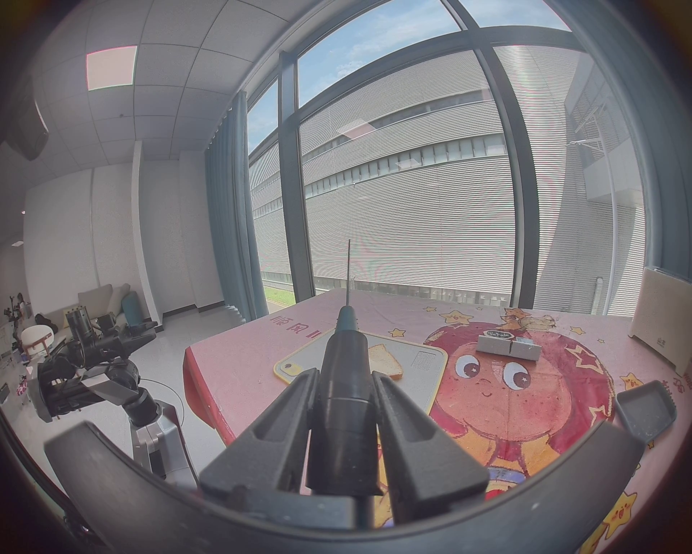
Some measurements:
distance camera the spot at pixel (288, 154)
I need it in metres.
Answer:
1.281 metres
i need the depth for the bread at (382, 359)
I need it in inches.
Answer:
11.3 inches
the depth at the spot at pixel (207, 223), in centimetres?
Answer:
249.3 centimetres
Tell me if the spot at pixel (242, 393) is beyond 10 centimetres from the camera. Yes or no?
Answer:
yes
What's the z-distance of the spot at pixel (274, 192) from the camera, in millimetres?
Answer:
1602 millimetres
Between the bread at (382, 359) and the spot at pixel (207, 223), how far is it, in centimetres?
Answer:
328.9 centimetres
